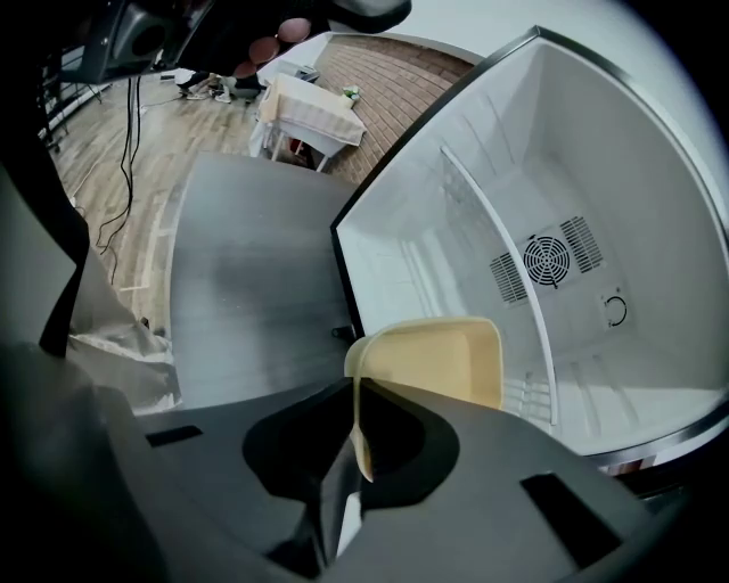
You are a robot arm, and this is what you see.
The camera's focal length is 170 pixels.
Question: Camera-wise, the surface at [229, 212] or the container, which is closer?
Answer: container

Question: What distance separates the surface at [220, 281] from the camera, in centimeters? Number only.
Answer: 21.1

Question: What's the depth of the surface at [215, 309] in this frame, in centimeters? Number only.
Answer: 19.7

